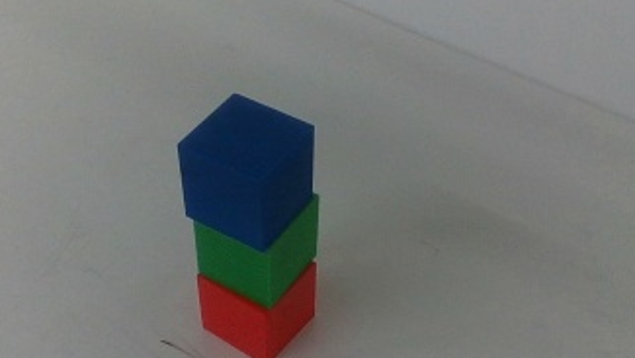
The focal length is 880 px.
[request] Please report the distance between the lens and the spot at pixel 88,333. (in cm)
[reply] 53.3 cm
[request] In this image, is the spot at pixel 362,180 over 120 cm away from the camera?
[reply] No
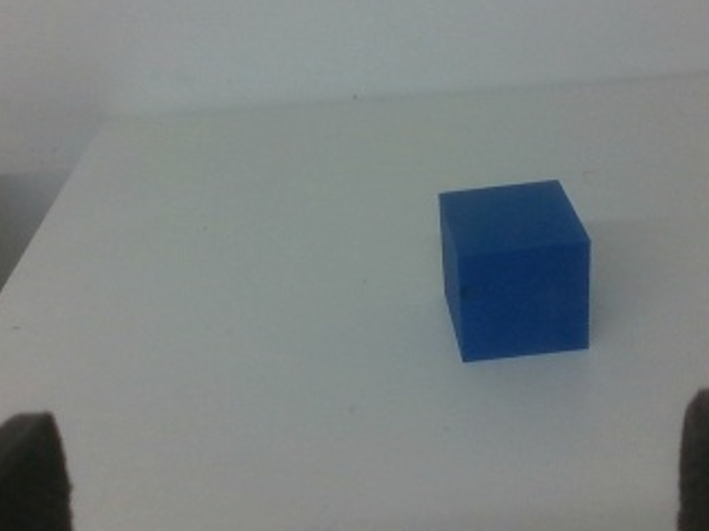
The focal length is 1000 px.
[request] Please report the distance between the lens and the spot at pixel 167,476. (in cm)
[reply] 36.8 cm
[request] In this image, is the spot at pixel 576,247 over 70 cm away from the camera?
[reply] No
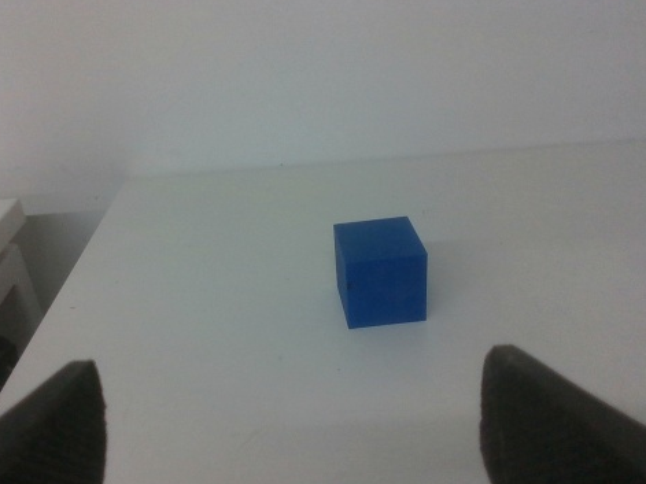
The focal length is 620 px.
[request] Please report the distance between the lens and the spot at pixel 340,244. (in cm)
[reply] 39.2 cm
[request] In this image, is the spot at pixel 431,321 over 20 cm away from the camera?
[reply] Yes
